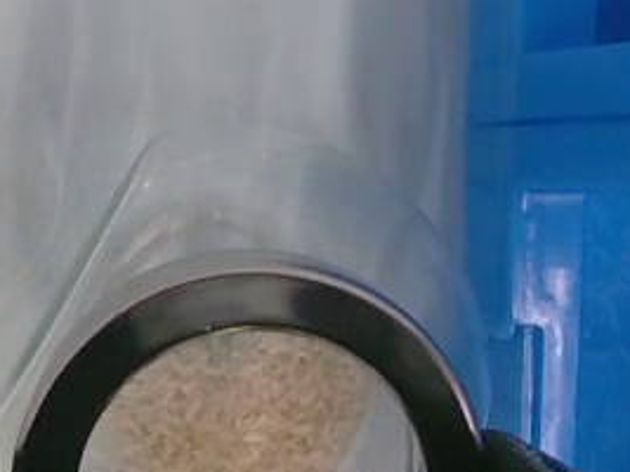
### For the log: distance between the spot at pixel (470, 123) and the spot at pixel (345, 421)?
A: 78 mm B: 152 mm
A

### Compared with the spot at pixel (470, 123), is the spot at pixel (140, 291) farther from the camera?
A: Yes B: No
B

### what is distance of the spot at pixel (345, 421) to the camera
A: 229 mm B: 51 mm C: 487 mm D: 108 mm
A

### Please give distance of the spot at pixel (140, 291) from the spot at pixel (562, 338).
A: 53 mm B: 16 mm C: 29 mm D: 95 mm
D

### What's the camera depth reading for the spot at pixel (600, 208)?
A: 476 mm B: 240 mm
B

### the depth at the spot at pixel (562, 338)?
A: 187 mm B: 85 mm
A

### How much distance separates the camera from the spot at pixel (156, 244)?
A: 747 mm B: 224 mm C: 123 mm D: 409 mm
B

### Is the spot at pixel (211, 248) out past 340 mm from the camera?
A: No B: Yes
A

